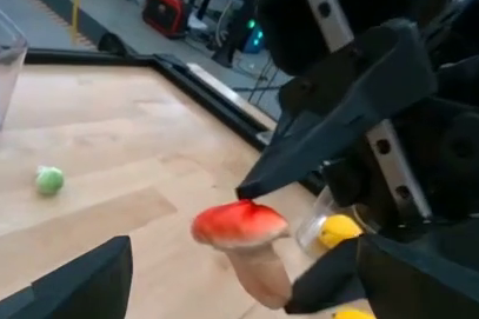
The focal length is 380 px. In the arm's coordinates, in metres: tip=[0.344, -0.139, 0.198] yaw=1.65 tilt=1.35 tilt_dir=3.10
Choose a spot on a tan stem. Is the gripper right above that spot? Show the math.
Tan stem: pixel (261, 276)
Going straight down, the gripper lands at: (242, 255)
Gap right in the picture ≈ 0.004 m
Gap up in the picture ≈ -0.008 m
Picture right, in the arm's axes = (cos(yaw), sin(yaw)) = (cos(1.65), sin(1.65)) = (-0.079, 0.997)
Picture up, in the arm's axes = (-sin(yaw), cos(yaw)) = (-0.997, -0.079)
Move = gap right * picture right + gap up * picture up = 0.004 * (-0.079, 0.997) + (-0.008) * (-0.997, -0.079) = (0.008, 0.005) m
New position = tip + move = (0.344, -0.139) + (0.008, 0.005) = (0.352, -0.134) m
Length of the move = sqrt(0.008^2 + 0.005^2) = 0.009 m
Lined up (within 0.02 m)? 0.009 < 0.02, so yes
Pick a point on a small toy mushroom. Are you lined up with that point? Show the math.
Small toy mushroom: pixel (241, 234)
Going straight down, the gripper lands at: (242, 255)
Gap right in the picture ≈ -0.006 m
Gap up in the picture ≈ -0.006 m (measured parallel to the ground, though from here the point appears above the landing spot)
Picture right, in the arm's axes = (cos(yaw), sin(yaw)) = (cos(1.65), sin(1.65)) = (-0.079, 0.997)
Picture up, in the arm's axes = (-sin(yaw), cos(yaw)) = (-0.997, -0.079)
Move = gap right * picture right + gap up * picture up = -0.006 * (-0.079, 0.997) + (-0.006) * (-0.997, -0.079) = (0.006, -0.006) m
New position = tip + move = (0.344, -0.139) + (0.006, -0.006) = (0.350, -0.145) m
Length of the move = sqrt(0.006^2 + (-0.006)^2) = 0.008 m
Lined up (within 0.02 m)? 0.008 < 0.02, so yes
